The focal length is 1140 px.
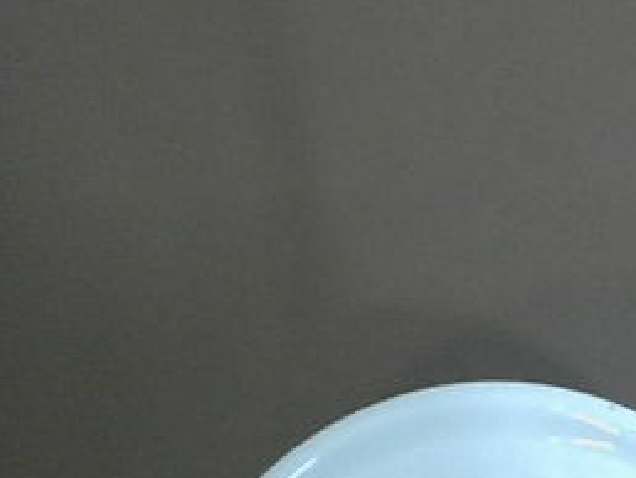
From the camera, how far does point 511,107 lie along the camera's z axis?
0.674 ft

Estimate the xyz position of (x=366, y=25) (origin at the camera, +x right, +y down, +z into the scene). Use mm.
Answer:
(9, -39, 207)

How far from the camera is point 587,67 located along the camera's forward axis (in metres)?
0.205

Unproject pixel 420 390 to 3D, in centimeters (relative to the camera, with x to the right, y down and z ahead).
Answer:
(1.8, 2.7, 20.4)

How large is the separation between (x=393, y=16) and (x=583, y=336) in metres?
0.067

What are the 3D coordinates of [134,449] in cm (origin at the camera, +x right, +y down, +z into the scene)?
(-3.1, 3.6, 20.6)

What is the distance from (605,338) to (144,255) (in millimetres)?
83

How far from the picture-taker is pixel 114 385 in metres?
0.207

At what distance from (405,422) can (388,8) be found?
0.074 metres

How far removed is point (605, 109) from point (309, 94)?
54mm

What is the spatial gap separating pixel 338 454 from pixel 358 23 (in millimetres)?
76

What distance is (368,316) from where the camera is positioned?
0.205 m

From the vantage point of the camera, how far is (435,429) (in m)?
0.189

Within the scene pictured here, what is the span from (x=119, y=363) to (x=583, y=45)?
101 millimetres

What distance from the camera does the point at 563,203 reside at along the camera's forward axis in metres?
0.204

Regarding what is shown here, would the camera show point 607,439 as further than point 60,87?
No

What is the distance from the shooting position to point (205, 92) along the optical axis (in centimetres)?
20.8

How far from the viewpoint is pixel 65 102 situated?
0.209m

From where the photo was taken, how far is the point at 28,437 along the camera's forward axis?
0.680ft

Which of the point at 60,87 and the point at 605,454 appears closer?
the point at 605,454
